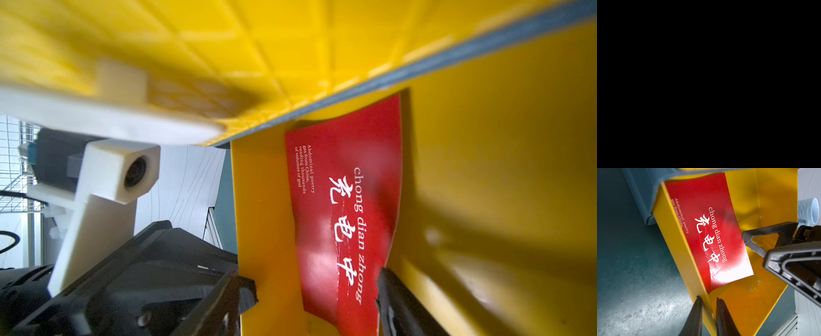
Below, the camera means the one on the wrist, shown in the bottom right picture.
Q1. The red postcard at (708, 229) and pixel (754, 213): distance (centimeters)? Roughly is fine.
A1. 14

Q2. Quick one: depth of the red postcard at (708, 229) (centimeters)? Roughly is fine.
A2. 11

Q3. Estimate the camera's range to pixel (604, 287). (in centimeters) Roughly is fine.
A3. 14

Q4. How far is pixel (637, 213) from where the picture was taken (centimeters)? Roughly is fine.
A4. 15

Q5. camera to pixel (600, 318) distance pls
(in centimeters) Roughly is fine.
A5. 14

